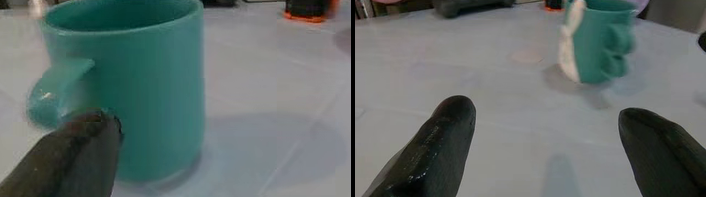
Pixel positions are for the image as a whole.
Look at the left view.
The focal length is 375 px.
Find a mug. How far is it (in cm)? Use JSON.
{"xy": [137, 81], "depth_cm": 17.1}
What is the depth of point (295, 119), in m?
0.278
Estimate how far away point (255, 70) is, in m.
0.361
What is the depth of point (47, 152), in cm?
7.0
